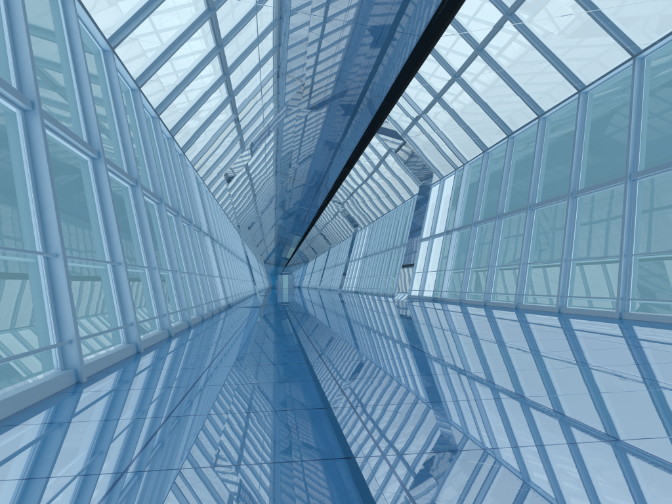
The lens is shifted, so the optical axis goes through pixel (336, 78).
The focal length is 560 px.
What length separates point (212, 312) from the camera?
1360 centimetres

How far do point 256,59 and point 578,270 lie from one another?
30.1 metres

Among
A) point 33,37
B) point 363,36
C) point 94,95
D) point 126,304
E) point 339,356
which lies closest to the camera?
point 339,356

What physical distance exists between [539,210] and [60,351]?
33.4 meters

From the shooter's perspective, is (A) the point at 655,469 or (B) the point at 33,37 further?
(B) the point at 33,37

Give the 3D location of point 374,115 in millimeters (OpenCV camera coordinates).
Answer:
(748, 720, 10825)

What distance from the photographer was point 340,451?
2302 mm

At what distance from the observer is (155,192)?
10.6 metres

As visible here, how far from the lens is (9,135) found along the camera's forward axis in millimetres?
29443

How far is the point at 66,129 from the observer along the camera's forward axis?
5774mm

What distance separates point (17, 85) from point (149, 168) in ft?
20.0

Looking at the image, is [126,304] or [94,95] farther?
[94,95]

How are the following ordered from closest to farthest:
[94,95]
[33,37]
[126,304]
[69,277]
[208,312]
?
[69,277]
[126,304]
[208,312]
[94,95]
[33,37]

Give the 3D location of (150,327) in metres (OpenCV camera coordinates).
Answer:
(-6.10, 8.17, 18.29)

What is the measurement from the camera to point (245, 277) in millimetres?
18147

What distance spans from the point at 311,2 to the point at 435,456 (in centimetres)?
516

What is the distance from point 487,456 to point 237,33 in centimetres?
642

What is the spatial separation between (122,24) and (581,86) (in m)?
9.18

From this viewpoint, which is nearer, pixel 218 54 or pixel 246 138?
pixel 218 54

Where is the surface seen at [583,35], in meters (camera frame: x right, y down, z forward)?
(3.76, -0.65, 8.43)

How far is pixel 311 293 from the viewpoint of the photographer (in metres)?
37.9

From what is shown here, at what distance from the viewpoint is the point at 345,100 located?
9.81 meters

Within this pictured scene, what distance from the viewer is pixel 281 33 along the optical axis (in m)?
7.68
